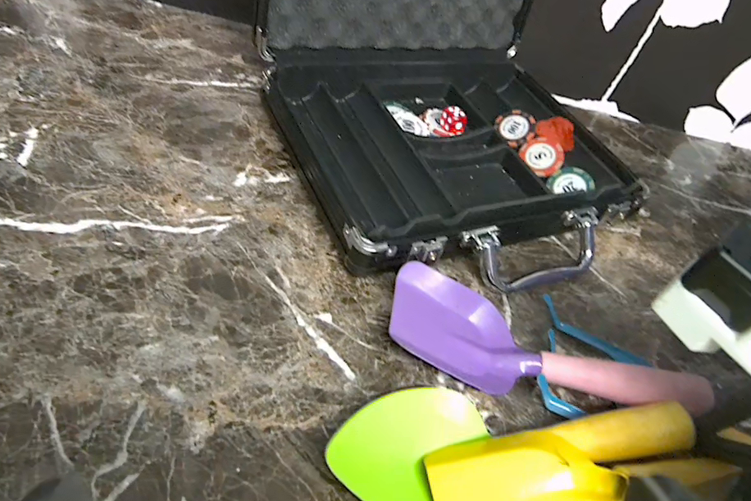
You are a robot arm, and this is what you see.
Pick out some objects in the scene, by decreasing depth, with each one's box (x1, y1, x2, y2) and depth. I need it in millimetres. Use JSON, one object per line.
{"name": "poker chip", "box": [495, 111, 536, 148], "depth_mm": 531}
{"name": "poker chip", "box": [519, 136, 565, 178], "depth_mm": 506}
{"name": "poker chip", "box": [424, 105, 468, 137], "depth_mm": 505}
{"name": "purple toy shovel", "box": [389, 262, 715, 415], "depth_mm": 348}

